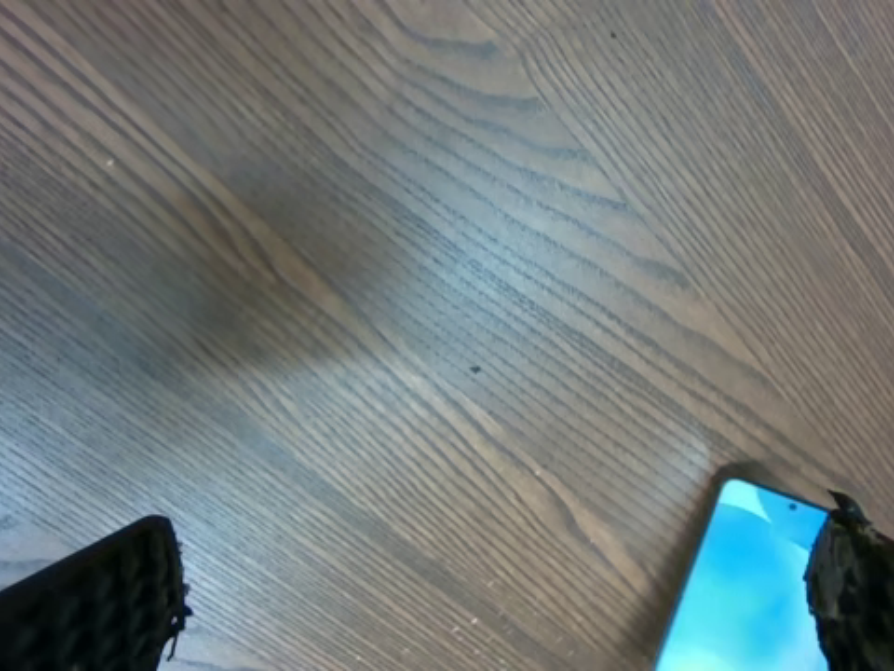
### How big is the gap between the gripper tips and the phone, in centimeters? Roughly is fine.
33 cm

